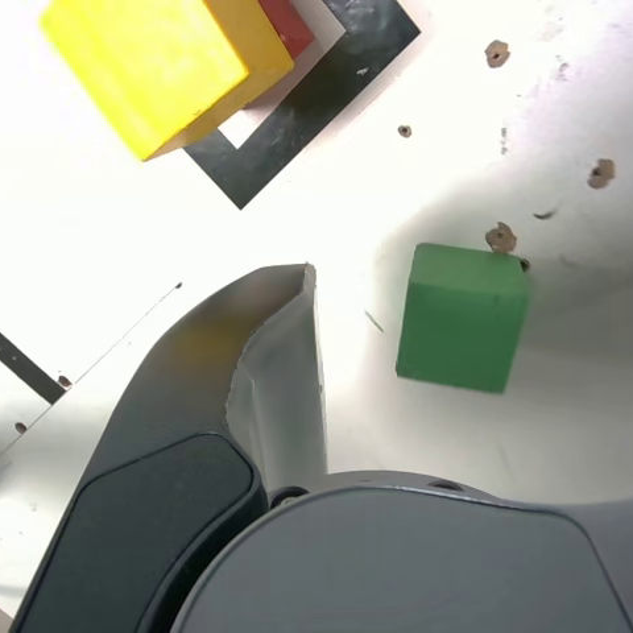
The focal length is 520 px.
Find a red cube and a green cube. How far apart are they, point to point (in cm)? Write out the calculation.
Red cube: at (289, 24), depth ~ 18.3 cm
Green cube: at (462, 318), depth ~ 17.7 cm
Difference in the image plane ~ 12.1 cm
Depth difference = 18.3 - 17.7 = 0.6 cm
Distance = sqrt(difference in the image plane**2 + depth difference**2) = sqrt(12.1**2 + 0.6**2) = 12.1 cm
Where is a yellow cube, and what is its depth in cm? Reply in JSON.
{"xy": [154, 66], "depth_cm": 12.1}
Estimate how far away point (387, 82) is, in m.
0.185
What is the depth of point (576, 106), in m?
0.173
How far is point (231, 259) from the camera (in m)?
0.235
